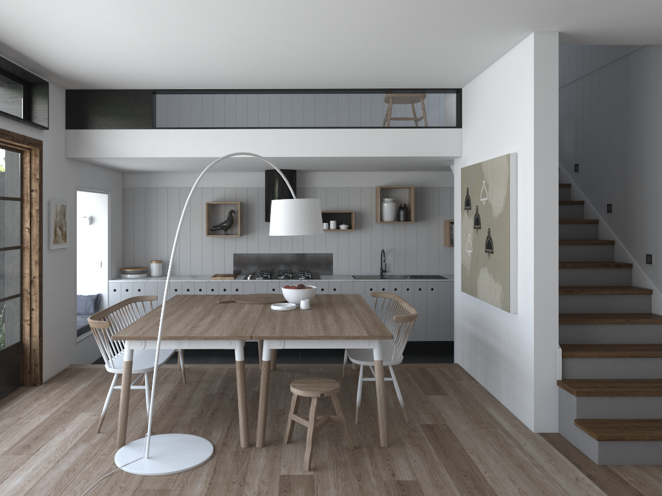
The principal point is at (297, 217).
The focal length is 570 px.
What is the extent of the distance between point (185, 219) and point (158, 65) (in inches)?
123

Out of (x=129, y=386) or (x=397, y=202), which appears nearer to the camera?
(x=129, y=386)

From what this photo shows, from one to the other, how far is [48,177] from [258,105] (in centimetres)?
216

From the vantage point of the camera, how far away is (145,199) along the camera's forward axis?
772 centimetres

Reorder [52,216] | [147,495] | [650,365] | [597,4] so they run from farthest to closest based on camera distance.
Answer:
[52,216], [650,365], [597,4], [147,495]

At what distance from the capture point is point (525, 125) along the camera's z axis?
4.19 metres

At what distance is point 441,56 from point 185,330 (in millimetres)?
2952

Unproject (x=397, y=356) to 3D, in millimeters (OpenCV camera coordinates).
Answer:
(749, 1049, 4295)

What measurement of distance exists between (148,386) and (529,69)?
3.56m

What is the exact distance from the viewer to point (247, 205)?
7.72m

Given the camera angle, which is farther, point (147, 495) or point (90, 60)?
point (90, 60)

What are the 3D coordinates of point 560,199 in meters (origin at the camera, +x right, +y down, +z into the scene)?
(2.75, -0.19, 5.99)

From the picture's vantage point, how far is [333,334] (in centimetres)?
382

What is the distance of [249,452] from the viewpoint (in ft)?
12.2

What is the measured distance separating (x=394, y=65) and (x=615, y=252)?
8.59ft

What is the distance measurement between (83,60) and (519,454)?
14.5 feet

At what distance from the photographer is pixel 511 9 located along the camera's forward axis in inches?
142

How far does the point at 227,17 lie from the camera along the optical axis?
12.3 ft

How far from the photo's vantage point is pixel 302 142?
19.1ft

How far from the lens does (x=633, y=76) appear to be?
4.90m

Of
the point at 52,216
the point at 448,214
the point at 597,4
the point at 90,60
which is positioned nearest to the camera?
the point at 597,4

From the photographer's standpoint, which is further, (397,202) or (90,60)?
(397,202)

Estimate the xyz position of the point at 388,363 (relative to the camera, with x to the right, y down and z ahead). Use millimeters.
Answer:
(678, 1084, 4241)
